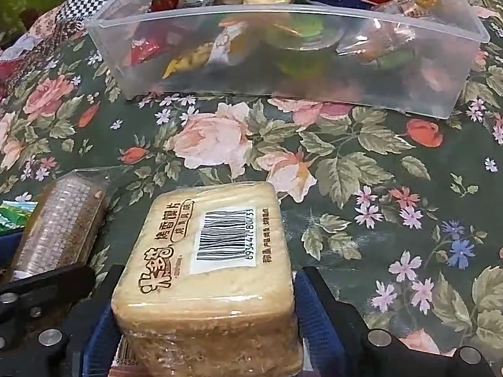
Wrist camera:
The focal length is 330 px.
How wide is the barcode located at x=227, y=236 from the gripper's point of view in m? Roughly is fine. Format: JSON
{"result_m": 0.02}
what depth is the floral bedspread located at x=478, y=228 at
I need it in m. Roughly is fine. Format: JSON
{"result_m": 0.12}
